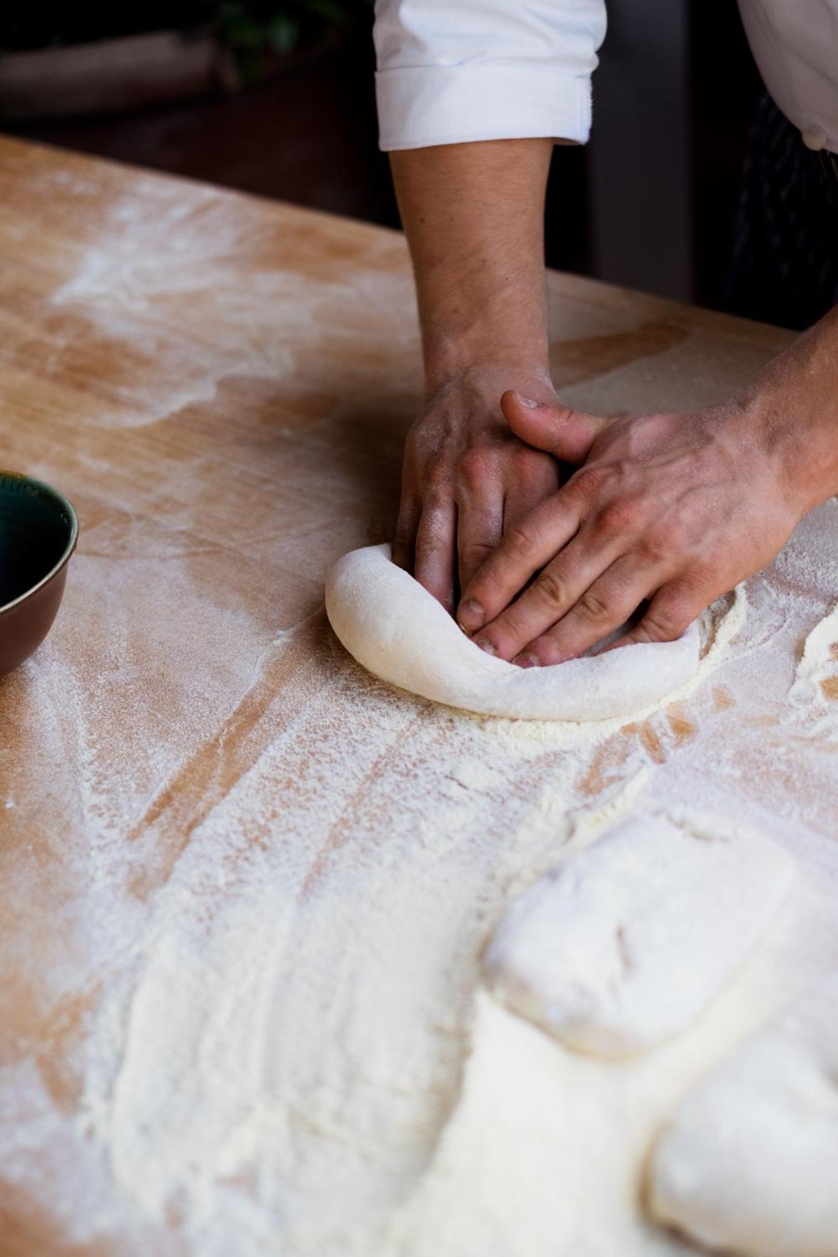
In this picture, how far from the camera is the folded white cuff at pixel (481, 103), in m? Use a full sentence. The camera is separated from the folded white cuff at pixel (481, 103) by 1.082 m.
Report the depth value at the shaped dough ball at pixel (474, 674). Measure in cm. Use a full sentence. The estimated depth of the shaped dough ball at pixel (474, 674) from the camera is 93.8 cm.
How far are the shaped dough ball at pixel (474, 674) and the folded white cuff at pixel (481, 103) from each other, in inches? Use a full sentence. The vector from the shaped dough ball at pixel (474, 674) to the folded white cuff at pixel (481, 103) has a length of 14.5 in.
